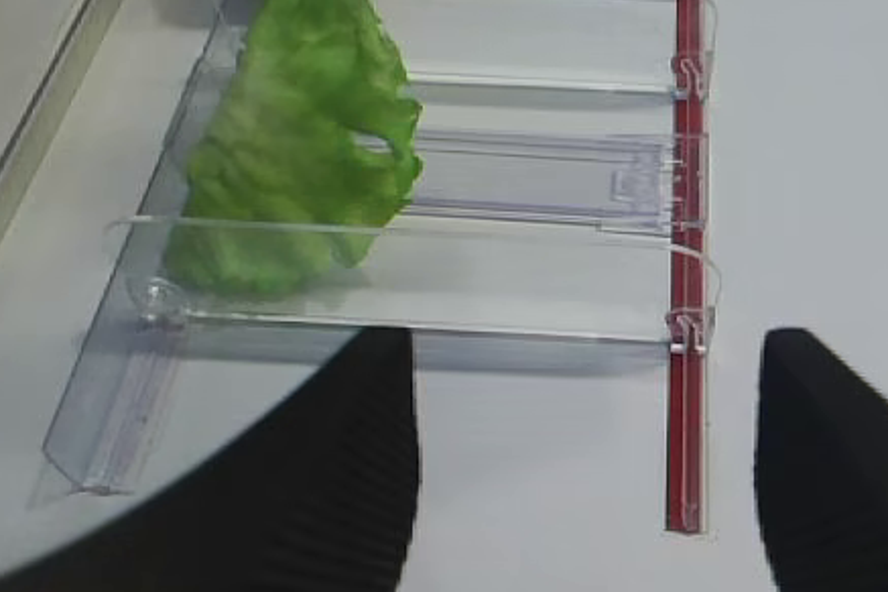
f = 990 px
- What would you say the width of the lettuce leaf seen at (x=295, y=133) is? I need it in millimeters. Leave out the unit.
= 63
- How far from the camera would you say the lettuce leaf seen at (x=295, y=133) is? I need it in millimeters. Leave out the unit.
= 292
- In this picture, how far from the camera is the red strip seen at (x=689, y=409)? I need it in millimeters. Leave out the unit.
= 299
